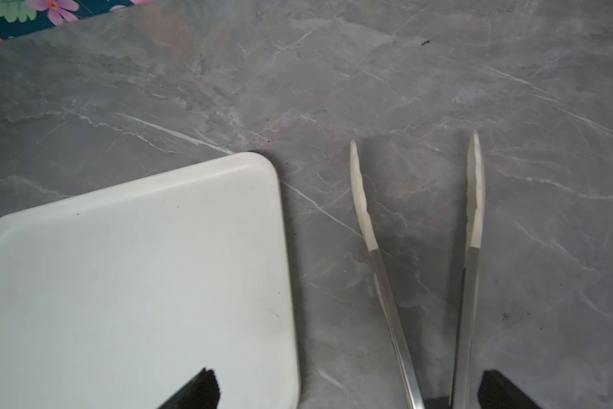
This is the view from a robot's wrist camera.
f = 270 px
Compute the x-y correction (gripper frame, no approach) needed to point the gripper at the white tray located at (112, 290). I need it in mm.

Move 203 mm left and 61 mm down.

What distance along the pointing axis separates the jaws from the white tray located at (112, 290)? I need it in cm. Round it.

Roughly 13 cm.

